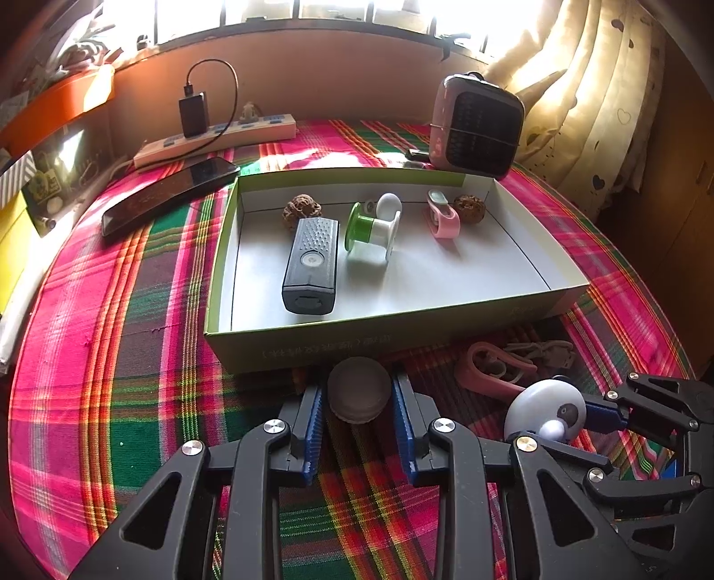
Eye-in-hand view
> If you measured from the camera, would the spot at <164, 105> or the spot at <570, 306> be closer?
the spot at <570, 306>
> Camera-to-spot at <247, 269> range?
roughly 16.7 cm
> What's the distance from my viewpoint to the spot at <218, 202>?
roughly 21.9 cm
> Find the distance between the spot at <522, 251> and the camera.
roughly 21.6 cm
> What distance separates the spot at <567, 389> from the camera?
roughly 9.8 cm
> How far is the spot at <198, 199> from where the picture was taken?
roughly 22.4 cm
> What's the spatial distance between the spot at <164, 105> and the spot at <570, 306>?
roughly 67.5 cm
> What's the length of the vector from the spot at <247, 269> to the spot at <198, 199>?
roughly 13.0 cm
